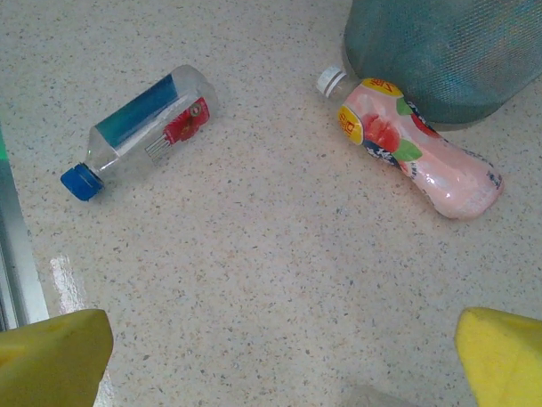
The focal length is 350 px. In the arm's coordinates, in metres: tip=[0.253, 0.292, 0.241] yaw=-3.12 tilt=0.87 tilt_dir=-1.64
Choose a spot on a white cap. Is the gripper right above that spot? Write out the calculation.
White cap: at (332, 75)
Going straight down, the gripper lands at: (252, 341)
Error right in the image ≈ 0.073 m
Error up in the image ≈ 0.250 m
Image right, in the arm's axes = (cos(yaw), sin(yaw)) = (cos(-3.12), sin(-3.12)) = (-1.000, -0.022)
Image up, in the arm's axes = (-sin(yaw), cos(yaw)) = (0.022, -1.000)
Move = error right × image right + error up × image up = 0.073 × (-1.000, -0.022) + 0.250 × (0.022, -1.000) = (-0.067, -0.252) m
Target = tip + move = (0.253, 0.292) + (-0.067, -0.252) = (0.186, 0.040) m
Distance to move = √((-0.067)² + (-0.252)²) = 0.261 m
Lined up (within 0.02 m)? 0.261 ≥ 0.02, so no
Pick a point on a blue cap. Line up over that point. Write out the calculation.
Blue cap: at (78, 179)
Going straight down, the gripper lands at: (252, 341)
Error right in the image ≈ -0.157 m
Error up in the image ≈ 0.130 m
Image right, in the arm's axes = (cos(yaw), sin(yaw)) = (cos(-3.12), sin(-3.12)) = (-1.000, -0.022)
Image up, in the arm's axes = (-sin(yaw), cos(yaw)) = (0.022, -1.000)
Move = error right × image right + error up × image up = -0.157 × (-1.000, -0.022) + 0.130 × (0.022, -1.000) = (0.160, -0.127) m
Target = tip + move = (0.253, 0.292) + (0.160, -0.127) = (0.413, 0.165) m
Distance to move = √(0.160² + (-0.127)²) = 0.204 m
Lined up to begin with (within 0.02 m)? 0.204 ≥ 0.02, so no
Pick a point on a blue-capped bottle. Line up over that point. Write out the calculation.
Blue-capped bottle: at (164, 117)
Going straight down, the gripper lands at: (252, 341)
Error right in the image ≈ -0.088 m
Error up in the image ≈ 0.190 m
Image right, in the arm's axes = (cos(yaw), sin(yaw)) = (cos(-3.12), sin(-3.12)) = (-1.000, -0.022)
Image up, in the arm's axes = (-sin(yaw), cos(yaw)) = (0.022, -1.000)
Move = error right × image right + error up × image up = -0.088 × (-1.000, -0.022) + 0.190 × (0.022, -1.000) = (0.092, -0.188) m
Target = tip + move = (0.253, 0.292) + (0.092, -0.188) = (0.345, 0.104) m
Distance to move = √(0.092² + (-0.188)²) = 0.209 m
Lined up to begin with (within 0.02 m)? 0.209 ≥ 0.02, so no
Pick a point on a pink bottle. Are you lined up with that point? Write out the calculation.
Pink bottle: at (458, 180)
Going straight down, the gripper lands at: (252, 341)
Error right in the image ≈ 0.184 m
Error up in the image ≈ 0.136 m
Image right, in the arm's axes = (cos(yaw), sin(yaw)) = (cos(-3.12), sin(-3.12)) = (-1.000, -0.022)
Image up, in the arm's axes = (-sin(yaw), cos(yaw)) = (0.022, -1.000)
Move = error right × image right + error up × image up = 0.184 × (-1.000, -0.022) + 0.136 × (0.022, -1.000) = (-0.181, -0.140) m
Target = tip + move = (0.253, 0.292) + (-0.181, -0.140) = (0.072, 0.152) m
Distance to move = √((-0.181)² + (-0.140)²) = 0.229 m
Lined up (within 0.02 m)? 0.229 ≥ 0.02, so no
